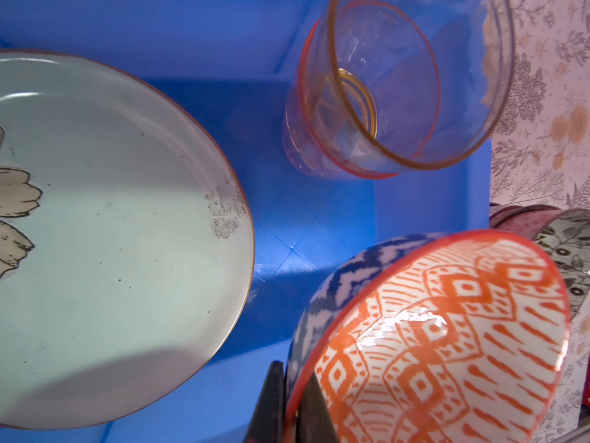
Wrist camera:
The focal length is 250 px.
**Question:** Camera-to-spot at <20, 259> range?
**Answer:** About 0.142 m from the camera.

**Question:** At what distance from the camera does the spot at <254, 137> appear?
**Answer:** Looks like 0.205 m.

**Question:** Checking: how far is the spot at <557, 112> from the spot at <348, 407>?
**Answer:** Just about 0.435 m.

**Question:** Measure the spot at <130, 171> to the spot at <80, 63>, straight line.
**Answer:** I get 0.054 m.

**Question:** farther from camera: the spot at <130, 171> or the spot at <348, 407>?
**Answer:** The spot at <130, 171>, I'd say.

**Question:** For this image, determine the depth of the spot at <207, 299>.
**Answer:** About 0.174 m from the camera.

